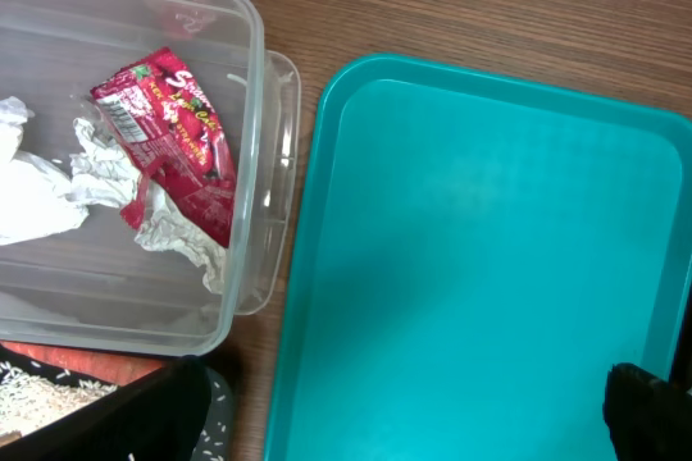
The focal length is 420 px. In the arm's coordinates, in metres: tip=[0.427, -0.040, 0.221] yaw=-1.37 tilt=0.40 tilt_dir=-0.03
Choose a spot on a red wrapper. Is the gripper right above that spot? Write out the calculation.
Red wrapper: pixel (153, 101)
Where the gripper would land: (379, 256)
Gap right in the picture ≈ -0.149 m
Gap up in the picture ≈ 0.107 m
Picture right, in the arm's axes = (cos(yaw), sin(yaw)) = (cos(-1.37), sin(-1.37)) = (0.199, -0.980)
Picture up, in the arm's axes = (-sin(yaw), cos(yaw)) = (0.980, 0.199)
Move = gap right * picture right + gap up * picture up = -0.149 * (0.199, -0.980) + 0.107 * (0.980, 0.199) = (0.075, 0.167) m
Target = tip + move = (0.427, -0.040) + (0.075, 0.167) = (0.502, 0.127) m
Distance to move = sqrt(0.075^2 + 0.167^2) = 0.183 m
Lined up (within 0.02 m)? 0.183 >= 0.02, so no
